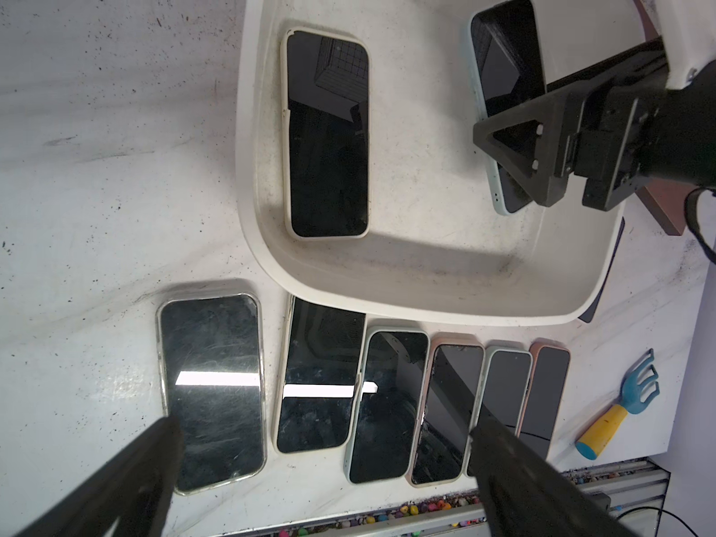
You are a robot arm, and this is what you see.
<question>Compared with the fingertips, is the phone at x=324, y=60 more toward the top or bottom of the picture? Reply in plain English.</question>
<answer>The phone at x=324, y=60 is nearer the top of the picture than the fingertips.</answer>
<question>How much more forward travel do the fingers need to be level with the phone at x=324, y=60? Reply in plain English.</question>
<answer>Close to 8.8 inches.</answer>
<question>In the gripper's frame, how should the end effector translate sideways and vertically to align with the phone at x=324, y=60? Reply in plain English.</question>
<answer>You'd move 0.2 inches left and 4.5 inches up.</answer>
